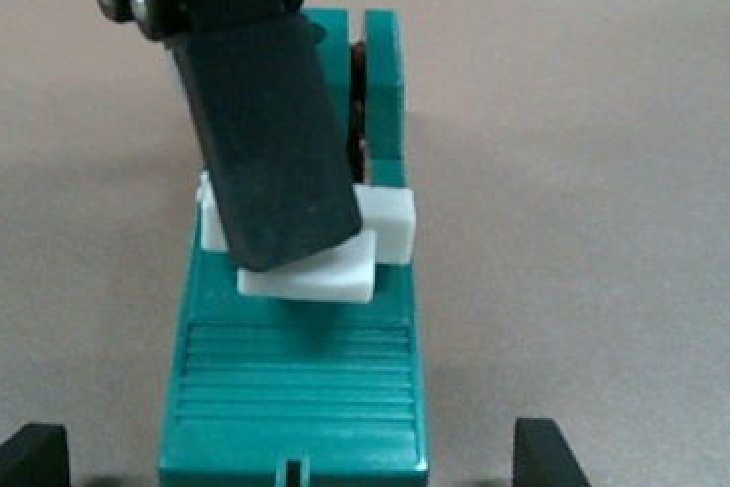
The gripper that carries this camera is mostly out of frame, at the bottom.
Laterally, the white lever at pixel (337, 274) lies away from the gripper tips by 0.01 m right.
